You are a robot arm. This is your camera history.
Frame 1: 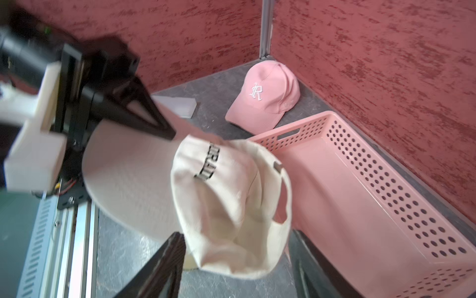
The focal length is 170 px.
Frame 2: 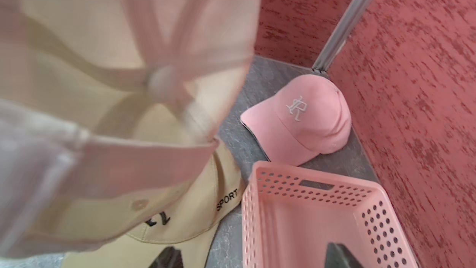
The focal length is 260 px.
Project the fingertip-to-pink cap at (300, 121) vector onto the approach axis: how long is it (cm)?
40.4
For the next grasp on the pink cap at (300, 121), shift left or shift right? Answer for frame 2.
right
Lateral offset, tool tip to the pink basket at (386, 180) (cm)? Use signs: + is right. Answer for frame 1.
30.4
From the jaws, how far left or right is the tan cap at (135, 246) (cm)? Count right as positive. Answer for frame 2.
-14.3
